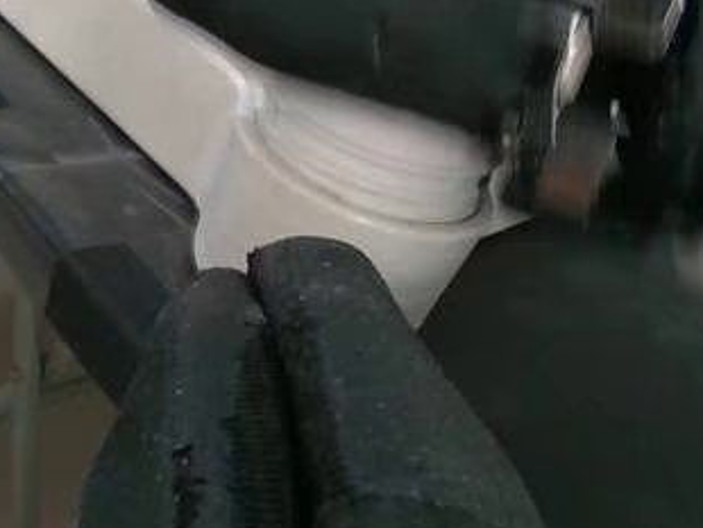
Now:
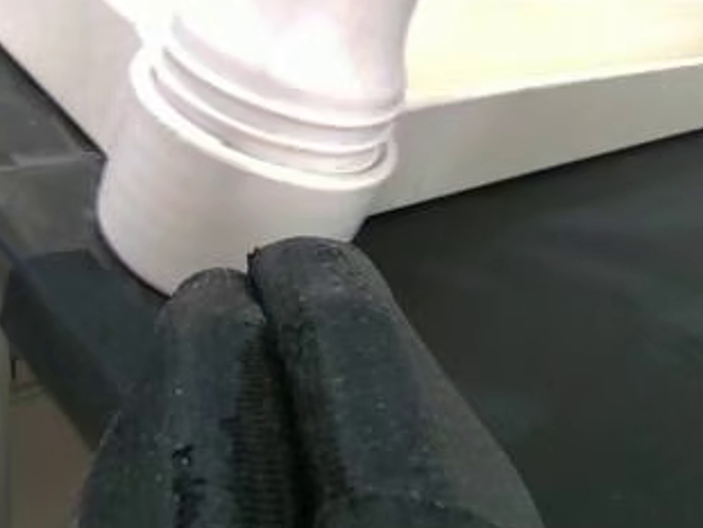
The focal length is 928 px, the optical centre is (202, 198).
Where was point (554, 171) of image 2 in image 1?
hidden
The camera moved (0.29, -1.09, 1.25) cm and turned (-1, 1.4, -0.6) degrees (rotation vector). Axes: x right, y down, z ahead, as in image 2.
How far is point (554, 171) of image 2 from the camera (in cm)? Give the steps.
Match in image 1: hidden, so can't triangulate
Depth ≈ 33.7 cm
